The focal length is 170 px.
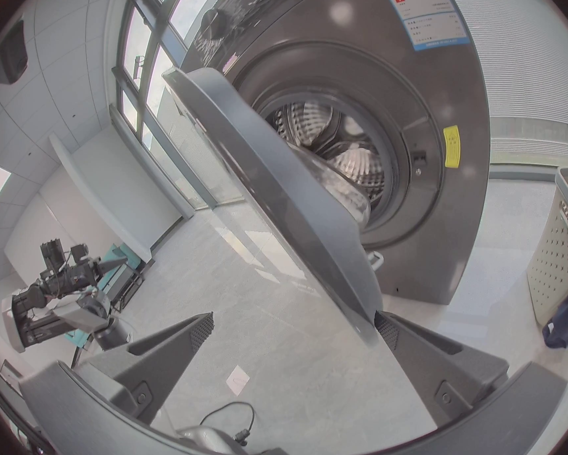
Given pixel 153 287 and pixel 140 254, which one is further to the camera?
pixel 140 254

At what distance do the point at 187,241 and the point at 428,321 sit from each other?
2.507 m

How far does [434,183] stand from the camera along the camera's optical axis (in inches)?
7.57

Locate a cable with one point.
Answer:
(242, 436)

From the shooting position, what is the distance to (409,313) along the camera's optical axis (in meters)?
0.412

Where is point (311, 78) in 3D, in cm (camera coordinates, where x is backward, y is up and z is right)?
(-19.1, 20.7, 3.7)

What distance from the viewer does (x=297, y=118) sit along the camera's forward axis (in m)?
0.562

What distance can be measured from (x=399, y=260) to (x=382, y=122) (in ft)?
0.970

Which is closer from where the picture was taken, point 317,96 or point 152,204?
point 317,96

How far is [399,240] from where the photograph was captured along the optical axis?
0.303m

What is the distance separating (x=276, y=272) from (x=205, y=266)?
0.790 metres

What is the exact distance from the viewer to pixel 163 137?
6.163 ft

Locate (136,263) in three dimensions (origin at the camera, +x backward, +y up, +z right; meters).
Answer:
(-2.009, -0.521, -2.146)

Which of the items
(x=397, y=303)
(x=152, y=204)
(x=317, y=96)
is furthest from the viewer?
(x=152, y=204)

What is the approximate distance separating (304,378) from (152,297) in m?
1.794

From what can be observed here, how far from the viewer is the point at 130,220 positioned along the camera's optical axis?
2301mm

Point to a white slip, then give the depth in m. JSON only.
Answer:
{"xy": [236, 379], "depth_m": 0.511}

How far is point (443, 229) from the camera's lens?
0.225m

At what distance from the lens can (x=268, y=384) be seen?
454mm
